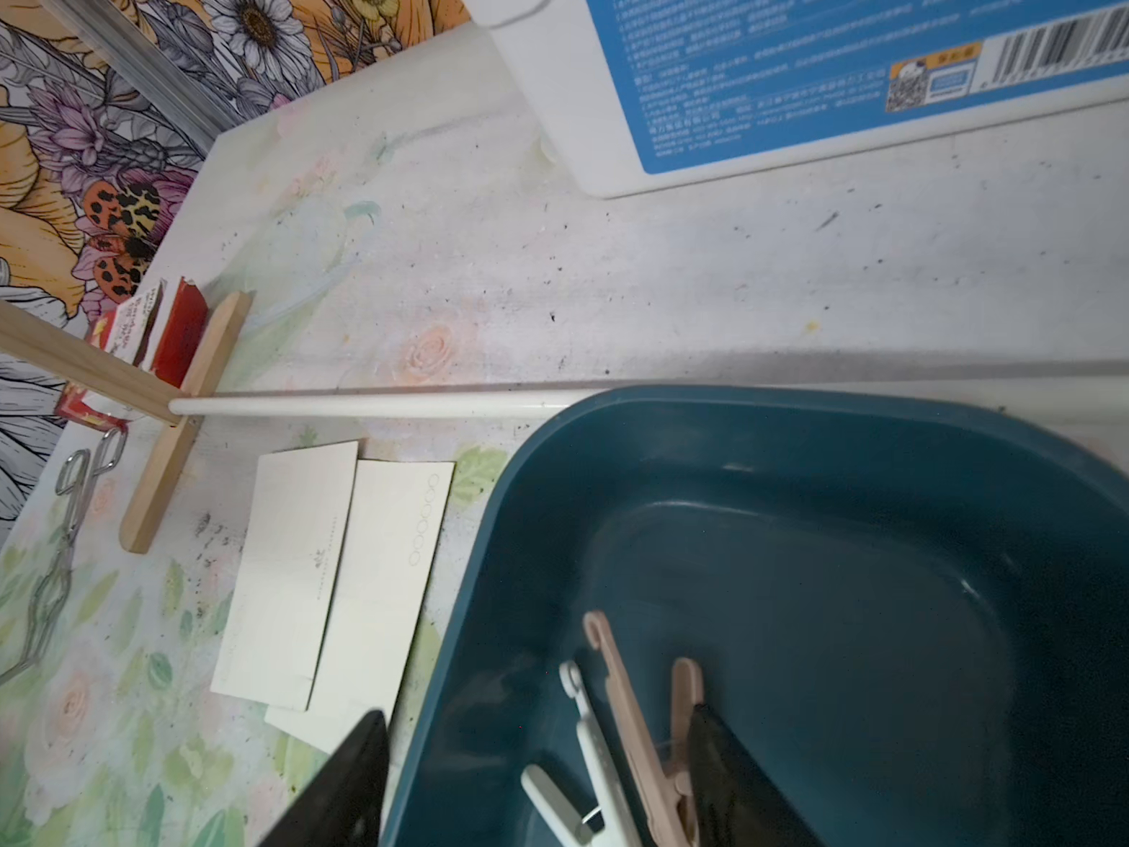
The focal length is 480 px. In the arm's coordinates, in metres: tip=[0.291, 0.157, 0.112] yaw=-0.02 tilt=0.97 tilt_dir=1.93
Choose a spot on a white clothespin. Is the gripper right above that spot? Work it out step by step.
White clothespin: pixel (603, 781)
Going straight down, the gripper lands at: (666, 707)
Offset right in the image: about -0.021 m
Offset up in the image: about -0.021 m
Image right, in the arm's axes = (cos(yaw), sin(yaw)) = (cos(-0.02), sin(-0.02)) = (1.000, -0.020)
Image up, in the arm's axes = (-sin(yaw), cos(yaw)) = (0.020, 1.000)
Move = offset right * image right + offset up * image up = -0.021 * (1.000, -0.020) + (-0.021) * (0.020, 1.000) = (-0.021, -0.021) m
New position = tip + move = (0.291, 0.157) + (-0.021, -0.021) = (0.270, 0.136) m
Distance to move = sqrt((-0.021)^2 + (-0.021)^2) = 0.030 m
Lined up (within 0.02 m)? 0.030 >= 0.02, so no
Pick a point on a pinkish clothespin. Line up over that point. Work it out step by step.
Pinkish clothespin: pixel (633, 720)
Going straight down, the gripper lands at: (666, 707)
Offset right in the image: about -0.006 m
Offset up in the image: about -0.003 m
Image right, in the arm's axes = (cos(yaw), sin(yaw)) = (cos(-0.02), sin(-0.02)) = (1.000, -0.020)
Image up, in the arm's axes = (-sin(yaw), cos(yaw)) = (0.020, 1.000)
Move = offset right * image right + offset up * image up = -0.006 * (1.000, -0.020) + (-0.003) * (0.020, 1.000) = (-0.006, -0.003) m
New position = tip + move = (0.291, 0.157) + (-0.006, -0.003) = (0.285, 0.154) m
Distance to move = sqrt((-0.006)^2 + (-0.003)^2) = 0.007 m
Already lined up (within 0.02 m)? 0.007 < 0.02, so yes
